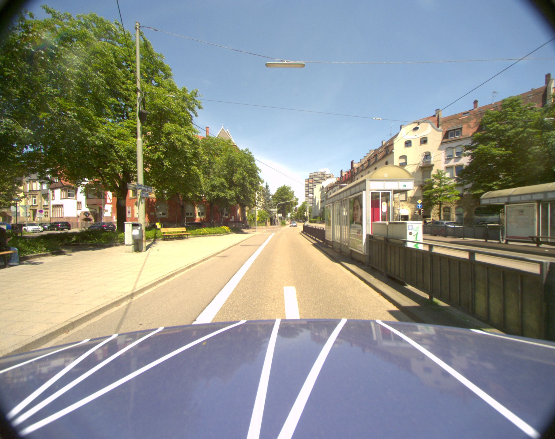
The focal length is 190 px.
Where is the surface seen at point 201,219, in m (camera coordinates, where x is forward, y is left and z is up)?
(36.33, 14.31, 0.42)

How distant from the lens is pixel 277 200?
61127 millimetres

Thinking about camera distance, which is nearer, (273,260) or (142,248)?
(273,260)

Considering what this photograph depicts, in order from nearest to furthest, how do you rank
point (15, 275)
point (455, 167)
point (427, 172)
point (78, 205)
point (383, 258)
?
point (383, 258) < point (15, 275) < point (455, 167) < point (427, 172) < point (78, 205)

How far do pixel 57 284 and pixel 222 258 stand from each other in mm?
4894

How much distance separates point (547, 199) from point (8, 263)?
1887 centimetres

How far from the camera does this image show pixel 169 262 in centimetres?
745

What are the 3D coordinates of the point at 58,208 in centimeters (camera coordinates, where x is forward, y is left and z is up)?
(4231, 4769, 295)

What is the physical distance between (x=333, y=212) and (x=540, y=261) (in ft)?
25.8

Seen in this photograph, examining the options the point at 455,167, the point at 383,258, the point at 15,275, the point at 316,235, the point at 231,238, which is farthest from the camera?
the point at 455,167

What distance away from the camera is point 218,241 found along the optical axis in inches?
576

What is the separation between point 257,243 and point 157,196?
21438 mm

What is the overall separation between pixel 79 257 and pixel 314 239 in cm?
1317

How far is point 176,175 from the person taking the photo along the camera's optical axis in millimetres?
14089

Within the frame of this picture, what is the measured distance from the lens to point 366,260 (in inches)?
220

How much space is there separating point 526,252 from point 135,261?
16383 millimetres

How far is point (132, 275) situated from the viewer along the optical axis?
5.78 metres

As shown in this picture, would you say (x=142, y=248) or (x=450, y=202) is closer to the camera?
(x=142, y=248)

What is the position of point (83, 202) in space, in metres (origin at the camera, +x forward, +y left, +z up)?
(41.28, 41.31, 4.07)

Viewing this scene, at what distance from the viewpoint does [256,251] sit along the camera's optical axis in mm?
10367

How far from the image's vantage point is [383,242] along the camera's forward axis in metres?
4.81

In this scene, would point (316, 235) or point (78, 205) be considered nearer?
point (316, 235)

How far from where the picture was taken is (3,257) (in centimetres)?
541
